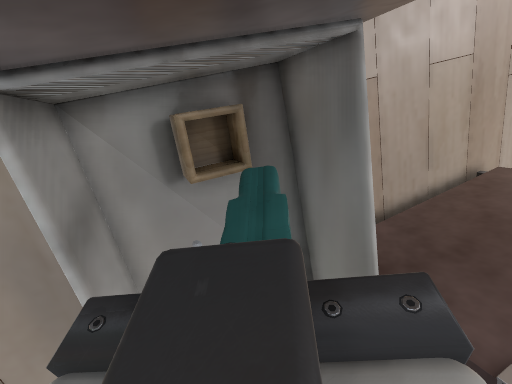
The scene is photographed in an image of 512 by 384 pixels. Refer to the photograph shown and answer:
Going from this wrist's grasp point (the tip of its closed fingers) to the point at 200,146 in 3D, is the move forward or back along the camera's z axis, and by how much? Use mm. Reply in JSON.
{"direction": "forward", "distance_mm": 194}

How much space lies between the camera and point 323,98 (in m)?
0.313

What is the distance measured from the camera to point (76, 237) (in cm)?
21.7

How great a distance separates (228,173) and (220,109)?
75 mm

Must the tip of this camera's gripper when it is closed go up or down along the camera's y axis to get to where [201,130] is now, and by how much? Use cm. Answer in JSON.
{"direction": "up", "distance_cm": 7.6}

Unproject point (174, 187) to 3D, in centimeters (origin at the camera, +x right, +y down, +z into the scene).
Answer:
(-10.9, -0.6, 36.0)

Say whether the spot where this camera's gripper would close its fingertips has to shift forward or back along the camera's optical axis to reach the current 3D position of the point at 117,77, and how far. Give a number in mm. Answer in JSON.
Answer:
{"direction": "forward", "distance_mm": 53}

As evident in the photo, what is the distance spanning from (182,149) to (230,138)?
0.269ft

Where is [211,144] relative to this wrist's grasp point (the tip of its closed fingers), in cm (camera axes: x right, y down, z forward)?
(-6.3, -6.0, 19.9)

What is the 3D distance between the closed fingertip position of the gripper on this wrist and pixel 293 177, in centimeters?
28.0

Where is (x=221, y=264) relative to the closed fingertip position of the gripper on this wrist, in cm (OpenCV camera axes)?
(-1.0, 1.7, -10.6)

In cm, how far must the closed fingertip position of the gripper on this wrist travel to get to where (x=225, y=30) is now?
11.0

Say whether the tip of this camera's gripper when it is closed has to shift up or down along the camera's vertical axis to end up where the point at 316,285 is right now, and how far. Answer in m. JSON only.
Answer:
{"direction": "down", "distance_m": 0.027}

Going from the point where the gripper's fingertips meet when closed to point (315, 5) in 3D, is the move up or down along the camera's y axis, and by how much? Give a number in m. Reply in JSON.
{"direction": "up", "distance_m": 0.113}

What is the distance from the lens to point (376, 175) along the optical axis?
0.598 meters

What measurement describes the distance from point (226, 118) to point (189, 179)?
0.101 metres

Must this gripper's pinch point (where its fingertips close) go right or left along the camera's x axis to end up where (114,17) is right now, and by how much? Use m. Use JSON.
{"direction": "left", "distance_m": 0.064}

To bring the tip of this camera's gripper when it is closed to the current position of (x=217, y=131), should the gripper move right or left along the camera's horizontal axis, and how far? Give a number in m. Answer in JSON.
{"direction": "left", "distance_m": 0.054}

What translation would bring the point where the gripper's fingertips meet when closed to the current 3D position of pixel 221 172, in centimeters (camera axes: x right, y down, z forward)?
(-4.5, -2.1, 16.6)

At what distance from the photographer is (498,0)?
2.039 ft
